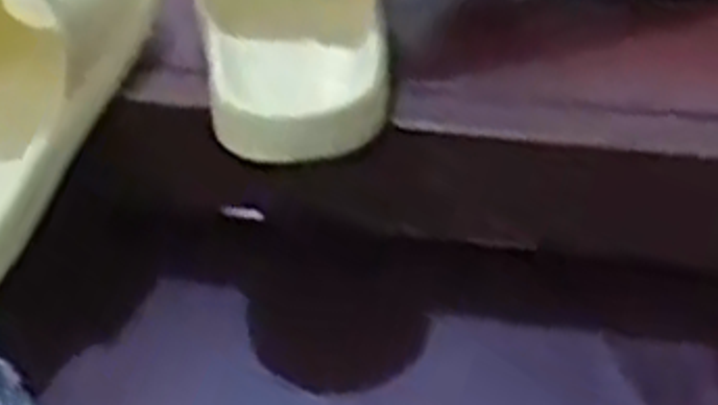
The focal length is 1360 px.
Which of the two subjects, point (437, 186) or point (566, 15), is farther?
point (566, 15)

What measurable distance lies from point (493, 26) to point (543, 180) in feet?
0.568

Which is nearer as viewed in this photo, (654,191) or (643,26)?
(654,191)

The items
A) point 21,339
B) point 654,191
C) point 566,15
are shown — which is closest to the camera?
point 654,191

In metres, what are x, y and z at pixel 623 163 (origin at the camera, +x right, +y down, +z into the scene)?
(0.121, -0.018, 0.622)

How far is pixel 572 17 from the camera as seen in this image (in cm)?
76.2

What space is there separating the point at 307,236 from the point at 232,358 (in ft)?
0.307

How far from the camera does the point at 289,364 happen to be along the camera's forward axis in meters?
0.740

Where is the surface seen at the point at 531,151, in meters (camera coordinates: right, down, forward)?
(0.080, -0.024, 0.630)

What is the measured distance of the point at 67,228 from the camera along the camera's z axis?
0.696 meters

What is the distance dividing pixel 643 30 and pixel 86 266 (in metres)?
0.323

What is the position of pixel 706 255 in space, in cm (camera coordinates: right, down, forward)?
(16.5, 2.5, 64.4)

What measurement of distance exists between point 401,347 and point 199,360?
5.26 inches

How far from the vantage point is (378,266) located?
70.6 cm

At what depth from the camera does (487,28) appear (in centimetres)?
79.0

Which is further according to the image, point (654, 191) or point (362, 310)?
point (362, 310)

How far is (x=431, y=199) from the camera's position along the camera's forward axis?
67.0 cm

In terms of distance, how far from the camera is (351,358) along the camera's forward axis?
0.738 meters

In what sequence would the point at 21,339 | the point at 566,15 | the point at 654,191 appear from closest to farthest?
the point at 654,191 < the point at 21,339 < the point at 566,15

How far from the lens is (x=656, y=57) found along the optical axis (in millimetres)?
689

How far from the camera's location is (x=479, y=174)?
650 mm

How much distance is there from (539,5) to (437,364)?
241 millimetres

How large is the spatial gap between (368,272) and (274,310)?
0.057 meters
